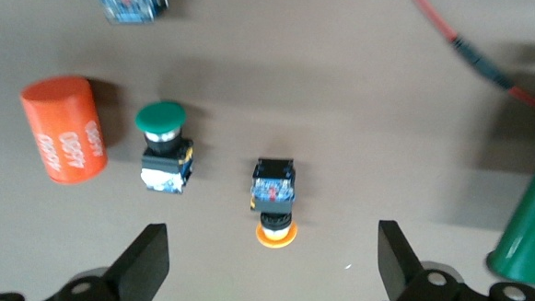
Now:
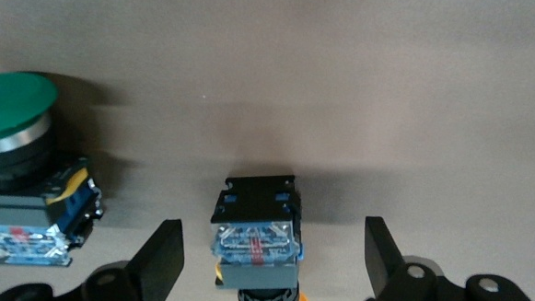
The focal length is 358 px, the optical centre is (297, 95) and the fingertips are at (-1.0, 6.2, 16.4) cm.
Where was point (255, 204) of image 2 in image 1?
[273, 171]
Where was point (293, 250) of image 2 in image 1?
[289, 194]
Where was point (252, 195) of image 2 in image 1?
[272, 167]
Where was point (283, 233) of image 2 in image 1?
[285, 186]
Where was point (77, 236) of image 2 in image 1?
[185, 180]
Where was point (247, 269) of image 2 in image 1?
[267, 202]
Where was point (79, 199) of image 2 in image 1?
[187, 162]
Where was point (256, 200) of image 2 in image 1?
[273, 169]
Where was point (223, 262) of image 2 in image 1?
[255, 198]
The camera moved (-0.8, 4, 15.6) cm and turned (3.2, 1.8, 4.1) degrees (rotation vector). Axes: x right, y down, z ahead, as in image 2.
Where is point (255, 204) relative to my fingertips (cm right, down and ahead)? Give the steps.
In image 1: (273, 171)
Lens distortion: small, but the point shifts too little to triangulate reliably
Estimated depth ≈ 14.7 cm
Right of the camera = (x − centre x) × depth ÷ focal length = (255 − 297) × 14.7 ÷ 358 = -1.7 cm
Down from the camera = (y − centre y) × depth ÷ focal length = (204 − 95) × 14.7 ÷ 358 = 4.5 cm
From the fingertips = (right, down, depth) − fingertips = (-1.7, 4.5, 14.7) − (-1.0, 6.2, 16.4) = (-0.7, -1.7, -1.7) cm
If I closed now, would that point be between the fingertips? no
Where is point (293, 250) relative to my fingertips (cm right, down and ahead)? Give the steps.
In image 1: (289, 194)
Lens distortion: small
Corrected for the turn = (289, 194) rotated by (-3.2, -1.8, -4.1) degrees = (285, 217)
Disparity in y = 217 − 250 = -33 px
Pixels from centre = 217 − 95 = 122 px
Depth = (focal length × move down − pixels from centre × move ahead) ÷ disparity = (358 × 4 − 122 × 15.6) ÷ (-33) = (1432 − 1903.2) ÷ (-33) = -471.2 ÷ (-33) = 14.3 cm
Right of the camera = (x − centre x) × depth ÷ focal length = (293 − 297) × 14.3 ÷ 358 = -0.2 cm
Down from the camera = (y − centre y) × depth ÷ focal length = (250 − 95) × 14.3 ÷ 358 = 6.2 cm
From the fingertips = (right, down, depth) − fingertips = (-0.2, 6.2, 14.3) − (-1.0, 6.2, 16.4) = (0.8, 0.0, -2.1) cm
If I closed now, would that point be between the fingertips? yes
